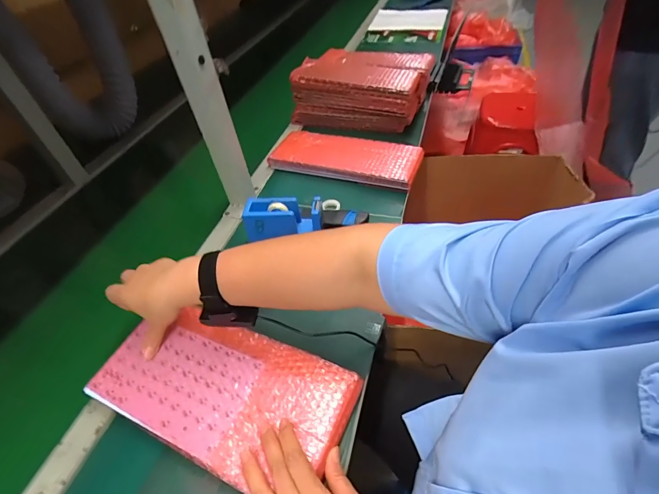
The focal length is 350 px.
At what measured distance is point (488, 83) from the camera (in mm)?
2127

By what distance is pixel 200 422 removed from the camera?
0.408 meters

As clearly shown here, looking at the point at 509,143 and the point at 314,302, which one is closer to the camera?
the point at 314,302

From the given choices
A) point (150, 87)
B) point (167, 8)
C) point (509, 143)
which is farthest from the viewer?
point (509, 143)

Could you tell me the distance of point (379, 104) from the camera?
2.668 feet

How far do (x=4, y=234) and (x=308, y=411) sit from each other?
0.914 m

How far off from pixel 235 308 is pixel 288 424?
14.5cm

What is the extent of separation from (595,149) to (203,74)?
4.034ft

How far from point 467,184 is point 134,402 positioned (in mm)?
994

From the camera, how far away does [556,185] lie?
3.234 ft

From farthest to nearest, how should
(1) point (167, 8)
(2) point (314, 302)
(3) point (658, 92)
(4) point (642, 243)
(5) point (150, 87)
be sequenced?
(3) point (658, 92) > (5) point (150, 87) > (1) point (167, 8) > (2) point (314, 302) > (4) point (642, 243)

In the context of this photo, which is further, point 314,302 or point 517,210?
point 517,210

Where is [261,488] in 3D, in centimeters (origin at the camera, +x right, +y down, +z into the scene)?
(-6.7, 23.7, 34.8)

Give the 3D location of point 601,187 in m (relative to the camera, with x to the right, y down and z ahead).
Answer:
(0.828, -0.182, 1.080)

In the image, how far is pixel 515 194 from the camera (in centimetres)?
104.6

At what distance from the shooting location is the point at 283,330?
0.469m

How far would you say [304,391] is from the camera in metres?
0.416

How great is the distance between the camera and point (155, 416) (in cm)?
42.0

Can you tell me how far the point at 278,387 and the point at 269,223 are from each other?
265 millimetres

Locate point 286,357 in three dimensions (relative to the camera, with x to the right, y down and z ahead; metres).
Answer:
(-0.054, 0.140, 0.448)

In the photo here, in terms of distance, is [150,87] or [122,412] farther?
[150,87]

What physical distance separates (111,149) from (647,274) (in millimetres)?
1119

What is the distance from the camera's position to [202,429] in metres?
0.403
